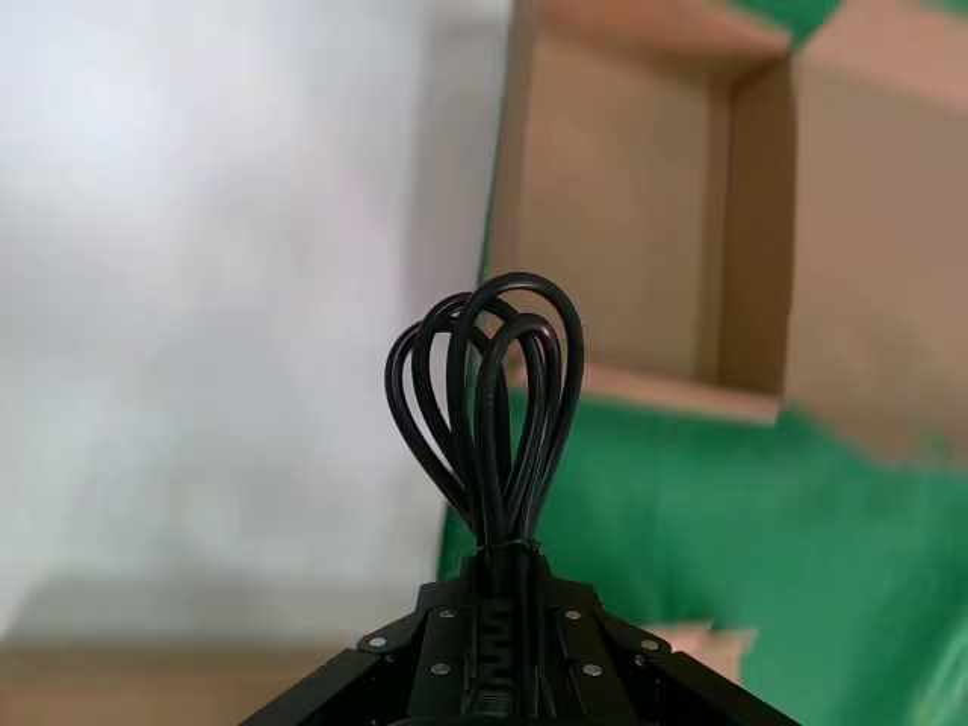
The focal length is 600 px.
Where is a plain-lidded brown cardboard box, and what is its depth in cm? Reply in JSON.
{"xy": [643, 177], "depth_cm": 39.4}
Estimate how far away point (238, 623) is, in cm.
28.6
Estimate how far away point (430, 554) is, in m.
0.32
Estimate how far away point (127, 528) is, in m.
0.27
